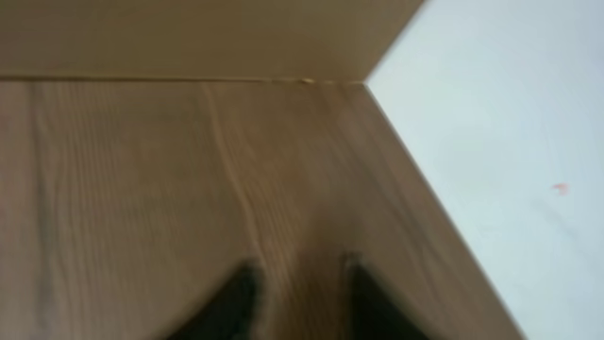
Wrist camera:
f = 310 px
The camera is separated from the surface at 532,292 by 44.6 cm.
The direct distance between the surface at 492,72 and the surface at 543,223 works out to 22.8 cm.
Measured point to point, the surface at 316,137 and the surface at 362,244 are 18.4 cm apart.
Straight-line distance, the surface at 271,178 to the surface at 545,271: 40.9 cm.
